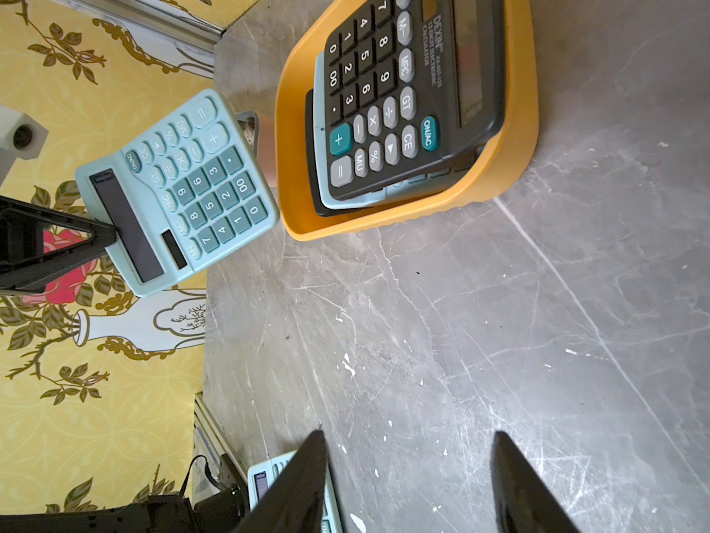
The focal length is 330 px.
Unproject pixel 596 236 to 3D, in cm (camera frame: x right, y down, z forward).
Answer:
(14.1, -1.6, 17.2)

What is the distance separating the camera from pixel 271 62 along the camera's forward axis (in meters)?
0.518

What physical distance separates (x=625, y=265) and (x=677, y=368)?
2.10 inches

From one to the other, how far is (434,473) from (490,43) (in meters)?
0.287

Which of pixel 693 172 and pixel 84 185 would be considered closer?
pixel 693 172

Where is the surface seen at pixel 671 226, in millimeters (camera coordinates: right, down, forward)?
(162, -19, 145)

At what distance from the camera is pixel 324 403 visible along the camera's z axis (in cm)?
40.1

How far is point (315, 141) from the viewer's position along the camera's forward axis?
10.40 inches

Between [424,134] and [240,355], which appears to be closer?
[424,134]

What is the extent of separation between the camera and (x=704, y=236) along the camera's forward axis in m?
0.135

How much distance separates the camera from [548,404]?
19.4 cm

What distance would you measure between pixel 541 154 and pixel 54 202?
79.4 centimetres

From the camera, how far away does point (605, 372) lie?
16.9 centimetres

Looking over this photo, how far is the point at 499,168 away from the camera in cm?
17.0

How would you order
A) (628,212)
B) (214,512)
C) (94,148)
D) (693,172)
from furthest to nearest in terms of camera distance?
(94,148), (214,512), (628,212), (693,172)

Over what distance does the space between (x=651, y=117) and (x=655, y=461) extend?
16.9 centimetres

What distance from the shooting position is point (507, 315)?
0.710 ft

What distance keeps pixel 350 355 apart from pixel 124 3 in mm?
728

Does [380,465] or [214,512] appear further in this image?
[214,512]

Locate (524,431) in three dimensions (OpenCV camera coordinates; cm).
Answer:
(11.4, 10.3, 20.6)

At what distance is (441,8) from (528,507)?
0.211 metres

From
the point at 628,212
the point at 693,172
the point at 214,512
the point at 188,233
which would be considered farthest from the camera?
the point at 214,512

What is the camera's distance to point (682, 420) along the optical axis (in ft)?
0.466
